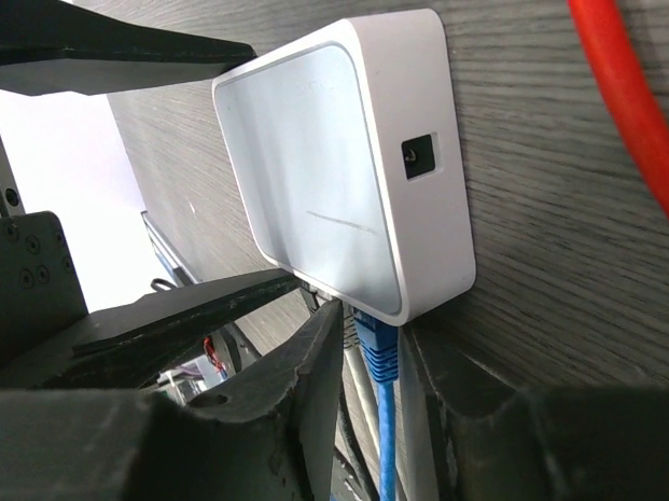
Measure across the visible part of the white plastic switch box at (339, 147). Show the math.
Actual span: about 6.9 cm
Endpoints: (323, 28), (362, 309)
Apparent span = sqrt((362 - 323)^2 + (309 - 28)^2) = 284 px
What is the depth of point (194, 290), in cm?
16.2
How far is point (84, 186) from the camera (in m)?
0.661
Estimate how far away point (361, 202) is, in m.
0.106
